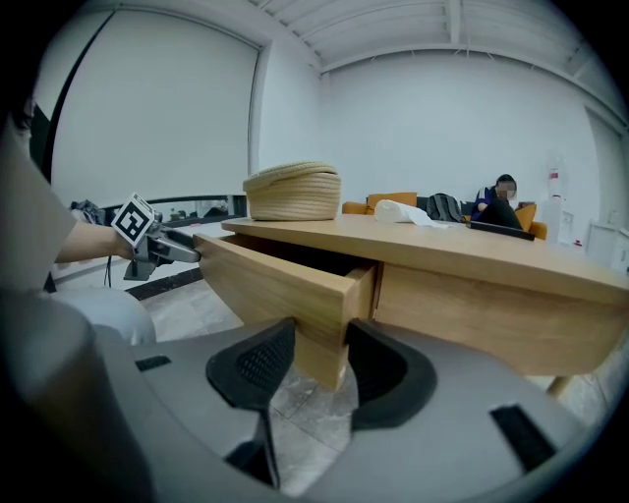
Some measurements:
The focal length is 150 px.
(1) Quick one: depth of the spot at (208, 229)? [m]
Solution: That's 0.975 metres.
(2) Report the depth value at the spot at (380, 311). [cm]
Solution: 15.1 centimetres from the camera.
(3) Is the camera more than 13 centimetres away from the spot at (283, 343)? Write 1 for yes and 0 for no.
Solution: 0
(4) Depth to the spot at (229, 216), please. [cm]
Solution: I'd estimate 134.0 centimetres.
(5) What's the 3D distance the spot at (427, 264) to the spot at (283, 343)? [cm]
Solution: approx 10.7 centimetres
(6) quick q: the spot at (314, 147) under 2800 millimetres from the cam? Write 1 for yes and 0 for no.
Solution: 1
